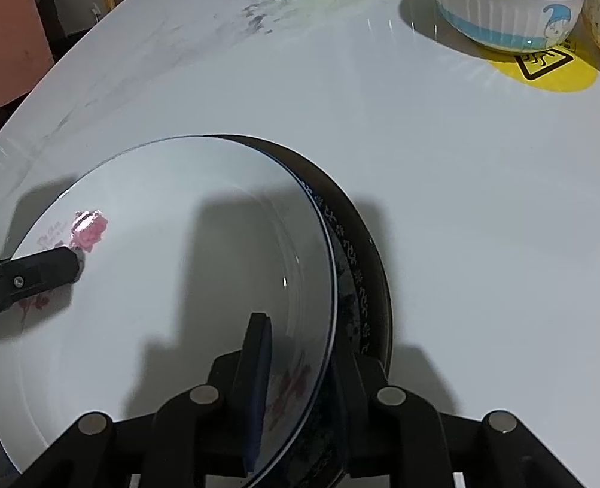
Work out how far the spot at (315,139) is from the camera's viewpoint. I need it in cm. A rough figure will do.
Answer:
It's about 20 centimeters away.
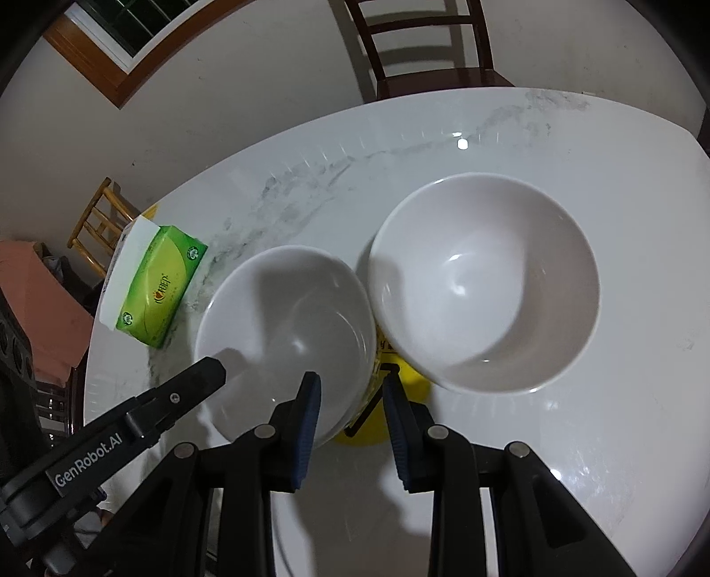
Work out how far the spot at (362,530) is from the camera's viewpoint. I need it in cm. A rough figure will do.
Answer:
It's about 14 centimeters away.
